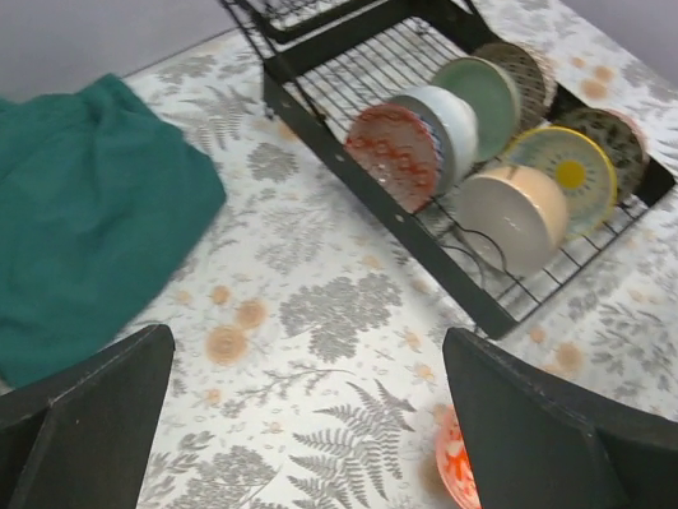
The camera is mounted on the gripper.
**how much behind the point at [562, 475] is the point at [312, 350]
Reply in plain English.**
The difference in camera distance, the point at [312, 350] minus the point at [562, 475], is 41.7 centimetres.

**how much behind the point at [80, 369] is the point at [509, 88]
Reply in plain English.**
The difference in camera distance, the point at [509, 88] minus the point at [80, 369], is 42.5 centimetres.

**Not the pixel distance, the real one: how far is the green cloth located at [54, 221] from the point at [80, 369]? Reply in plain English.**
A straight line from the green cloth located at [54, 221] to the point at [80, 369] would be 44.0 centimetres long.

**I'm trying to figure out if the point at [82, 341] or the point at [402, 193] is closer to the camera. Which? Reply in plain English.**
In the depth comparison of the point at [82, 341] and the point at [402, 193], the closer one is the point at [82, 341].

